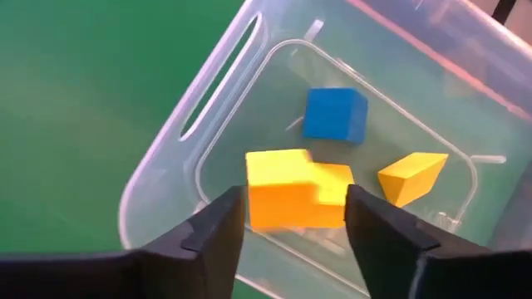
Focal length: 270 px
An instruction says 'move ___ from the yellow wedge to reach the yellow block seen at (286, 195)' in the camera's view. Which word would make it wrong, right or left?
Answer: Right
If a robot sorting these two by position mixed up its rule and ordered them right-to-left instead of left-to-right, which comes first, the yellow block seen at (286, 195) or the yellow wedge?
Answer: The yellow wedge
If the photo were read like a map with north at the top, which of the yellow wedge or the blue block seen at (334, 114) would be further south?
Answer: The yellow wedge
